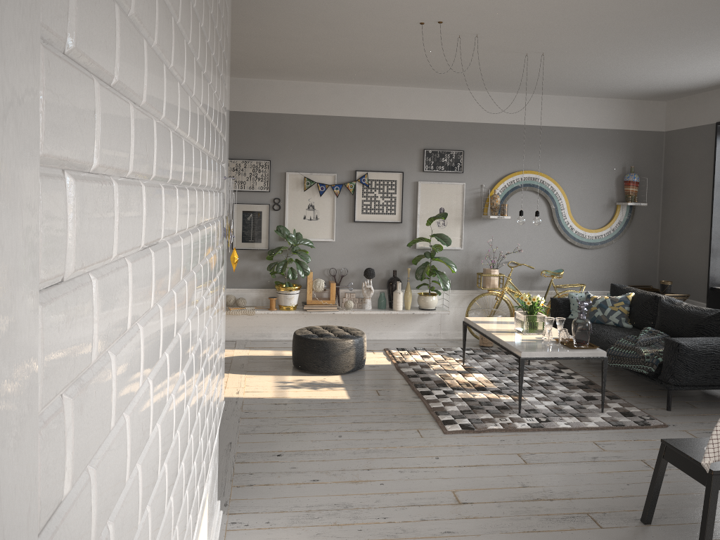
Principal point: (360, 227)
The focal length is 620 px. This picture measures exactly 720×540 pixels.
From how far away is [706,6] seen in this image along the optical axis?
413 centimetres

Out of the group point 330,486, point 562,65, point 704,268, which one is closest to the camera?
point 330,486

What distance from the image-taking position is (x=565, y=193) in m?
7.69

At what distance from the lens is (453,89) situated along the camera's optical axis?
7.42m

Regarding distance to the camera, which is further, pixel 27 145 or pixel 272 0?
pixel 272 0

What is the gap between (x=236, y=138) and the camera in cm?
709

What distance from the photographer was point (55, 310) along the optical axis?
618 millimetres

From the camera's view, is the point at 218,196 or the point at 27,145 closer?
the point at 27,145

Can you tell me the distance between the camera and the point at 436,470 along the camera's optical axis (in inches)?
152

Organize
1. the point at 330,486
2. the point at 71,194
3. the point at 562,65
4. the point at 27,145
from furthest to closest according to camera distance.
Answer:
the point at 562,65
the point at 330,486
the point at 71,194
the point at 27,145

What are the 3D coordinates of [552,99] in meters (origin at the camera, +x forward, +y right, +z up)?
(7.61, 2.35, 1.57)

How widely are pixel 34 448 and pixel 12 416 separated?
7cm

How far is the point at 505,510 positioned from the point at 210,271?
220cm

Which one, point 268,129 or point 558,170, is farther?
point 558,170

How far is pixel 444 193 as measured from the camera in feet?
24.4

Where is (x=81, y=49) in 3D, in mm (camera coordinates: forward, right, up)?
(685, -307, 196)

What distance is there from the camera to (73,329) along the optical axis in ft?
2.21

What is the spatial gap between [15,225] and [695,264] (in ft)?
26.0

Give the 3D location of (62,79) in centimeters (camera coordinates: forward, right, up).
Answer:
(62, -30, 15)

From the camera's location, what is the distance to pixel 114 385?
0.87 metres

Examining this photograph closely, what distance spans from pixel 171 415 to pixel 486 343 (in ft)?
20.0

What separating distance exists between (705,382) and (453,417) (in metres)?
2.13

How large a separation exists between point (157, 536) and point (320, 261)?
6.02 meters
